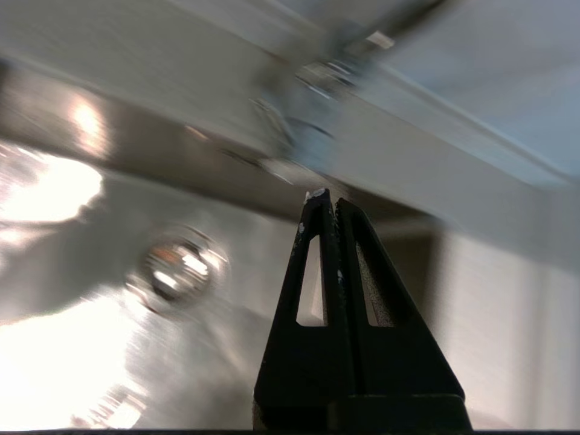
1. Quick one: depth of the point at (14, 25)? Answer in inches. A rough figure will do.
Roughly 10 inches
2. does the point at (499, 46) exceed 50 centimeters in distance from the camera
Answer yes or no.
No
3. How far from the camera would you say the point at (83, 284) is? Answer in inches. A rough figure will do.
Roughly 19 inches
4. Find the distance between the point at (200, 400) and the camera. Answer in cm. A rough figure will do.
Roughly 54 centimeters
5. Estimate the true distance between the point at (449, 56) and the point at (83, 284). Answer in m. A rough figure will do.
Roughly 0.48 meters
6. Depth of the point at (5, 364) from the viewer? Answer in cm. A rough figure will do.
Roughly 44 centimeters
